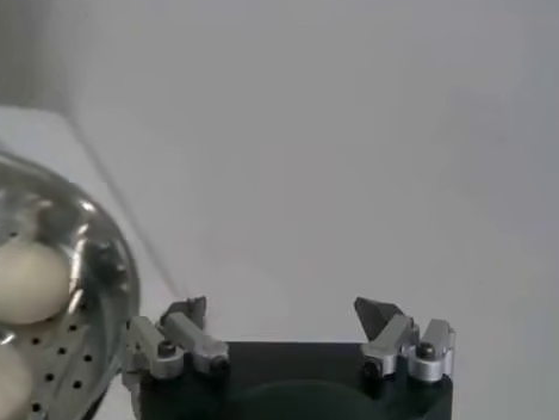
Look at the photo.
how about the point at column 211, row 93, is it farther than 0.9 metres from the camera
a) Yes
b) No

b)

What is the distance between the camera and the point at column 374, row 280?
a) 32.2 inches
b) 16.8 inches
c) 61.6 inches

b)

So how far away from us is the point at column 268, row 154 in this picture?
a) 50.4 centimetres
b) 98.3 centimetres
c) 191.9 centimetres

a)

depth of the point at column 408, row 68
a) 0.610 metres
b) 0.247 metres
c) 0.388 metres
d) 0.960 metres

c)

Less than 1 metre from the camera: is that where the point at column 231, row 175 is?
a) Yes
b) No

a)

